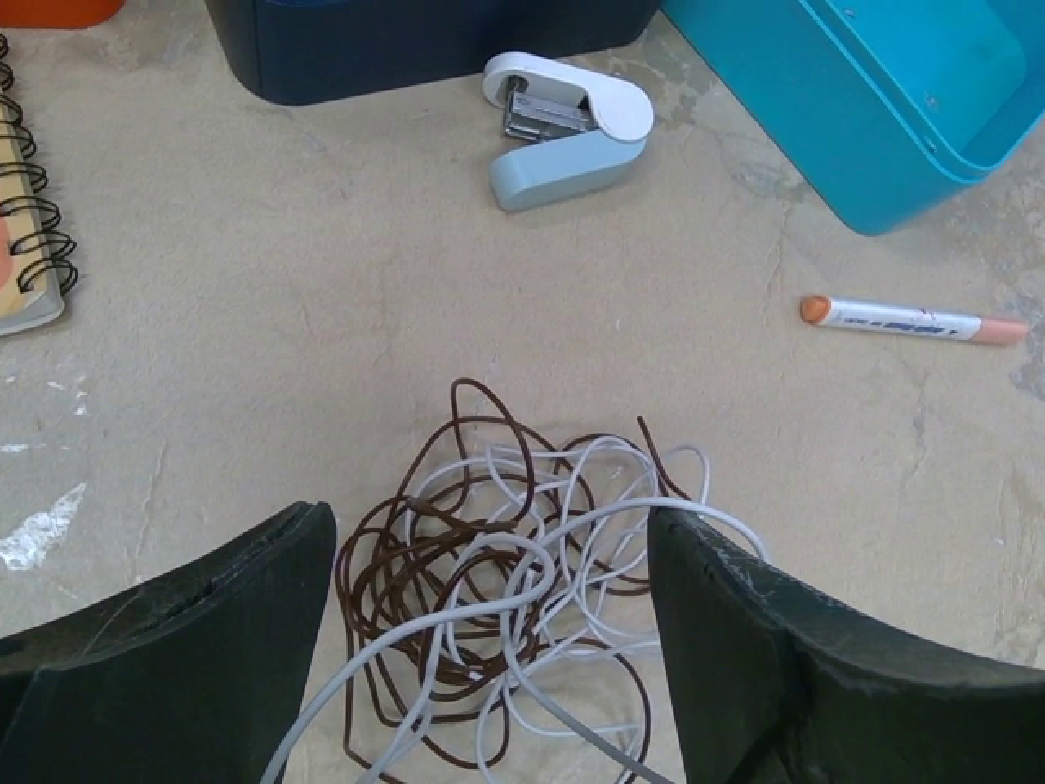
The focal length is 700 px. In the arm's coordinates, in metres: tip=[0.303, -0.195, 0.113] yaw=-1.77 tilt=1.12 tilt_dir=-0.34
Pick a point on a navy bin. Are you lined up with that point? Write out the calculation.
Navy bin: at (314, 49)
Going straight down, the gripper lands at: (419, 543)
Gap right in the picture ≈ -0.048 m
Gap up in the picture ≈ 0.159 m
Picture right, in the arm's axes = (cos(yaw), sin(yaw)) = (cos(-1.77), sin(-1.77)) = (-0.198, -0.980)
Picture up, in the arm's axes = (-sin(yaw), cos(yaw)) = (0.980, -0.198)
Move = gap right × picture right + gap up × picture up = -0.048 × (-0.198, -0.980) + 0.159 × (0.980, -0.198) = (0.165, 0.016) m
New position = tip + move = (0.303, -0.195) + (0.165, 0.016) = (0.468, -0.179) m
Distance to move = √(0.165² + 0.016²) = 0.166 m
Lined up (within 0.02 m)? 0.166 ≥ 0.02, so no
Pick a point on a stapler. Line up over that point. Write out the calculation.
Stapler: at (578, 110)
Going straight down, the gripper lands at: (419, 543)
Gap right in the picture ≈ 0.050 m
Gap up in the picture ≈ 0.165 m
Picture right, in the arm's axes = (cos(yaw), sin(yaw)) = (cos(-1.77), sin(-1.77)) = (-0.198, -0.980)
Picture up, in the arm's axes = (-sin(yaw), cos(yaw)) = (0.980, -0.198)
Move = gap right × picture right + gap up × picture up = 0.050 × (-0.198, -0.980) + 0.165 × (0.980, -0.198) = (0.152, -0.082) m
New position = tip + move = (0.303, -0.195) + (0.152, -0.082) = (0.455, -0.277) m
Distance to move = √(0.152² + (-0.082)²) = 0.173 m
Already lined up (within 0.02 m)? 0.173 ≥ 0.02, so no
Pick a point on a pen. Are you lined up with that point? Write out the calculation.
Pen: at (828, 311)
Going straight down, the gripper lands at: (419, 543)
Gap right in the picture ≈ 0.169 m
Gap up in the picture ≈ 0.102 m
Picture right, in the arm's axes = (cos(yaw), sin(yaw)) = (cos(-1.77), sin(-1.77)) = (-0.198, -0.980)
Picture up, in the arm's axes = (-sin(yaw), cos(yaw)) = (0.980, -0.198)
Move = gap right × picture right + gap up × picture up = 0.169 × (-0.198, -0.980) + 0.102 × (0.980, -0.198) = (0.066, -0.186) m
New position = tip + move = (0.303, -0.195) + (0.066, -0.186) = (0.369, -0.381) m
Distance to move = √(0.066² + (-0.186)²) = 0.197 m
Lined up (within 0.02 m)? 0.197 ≥ 0.02, so no
